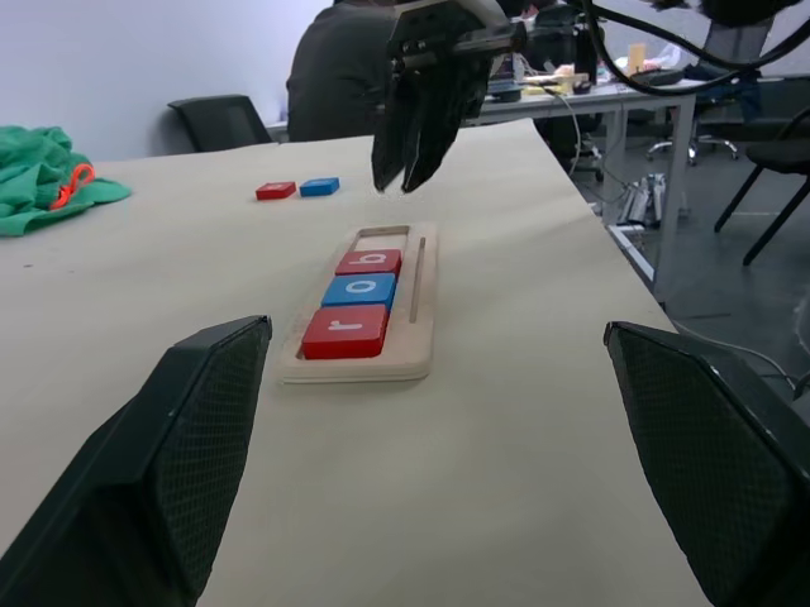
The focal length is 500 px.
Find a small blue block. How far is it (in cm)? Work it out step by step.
Location: (319, 186)
Opposite edges: (300, 189), (339, 185)
Size in the image = √((339 - 300)² + (189 - 185)²) = 39 px
Physical size ≈ 3.6 cm
Depth = focal length × physical size / size in the image = 500 × 3.6 / 39 = 46.2 cm
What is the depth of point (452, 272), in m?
0.265
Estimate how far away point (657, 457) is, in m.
0.083
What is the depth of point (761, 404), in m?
0.064
